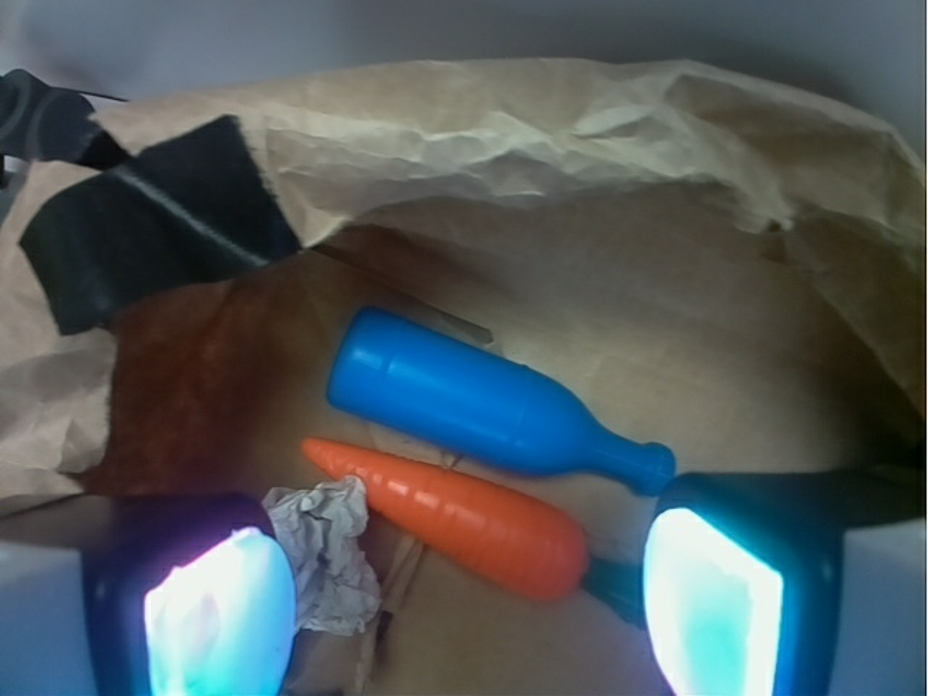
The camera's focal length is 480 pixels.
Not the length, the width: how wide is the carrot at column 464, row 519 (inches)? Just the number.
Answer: 1.0
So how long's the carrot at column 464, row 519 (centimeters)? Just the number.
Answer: 9.6
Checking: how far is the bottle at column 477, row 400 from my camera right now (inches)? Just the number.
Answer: 5.5
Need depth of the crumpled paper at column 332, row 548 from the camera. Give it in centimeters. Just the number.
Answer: 13.2
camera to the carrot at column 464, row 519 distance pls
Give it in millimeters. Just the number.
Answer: 146
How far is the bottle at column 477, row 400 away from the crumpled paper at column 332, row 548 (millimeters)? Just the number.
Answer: 58
